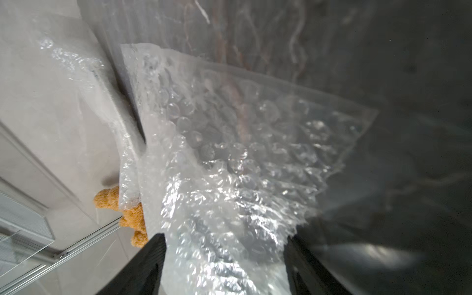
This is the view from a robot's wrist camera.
Question: Which direction and how far sideways to align the fingertips with the bubble wrap located at <249, 138>?
Answer: Right: 1 centimetre

Question: Which vertical way does the arm shift, in its camera's picture, to aim straight at the bubble wrap located at <249, 138>?
Answer: Up

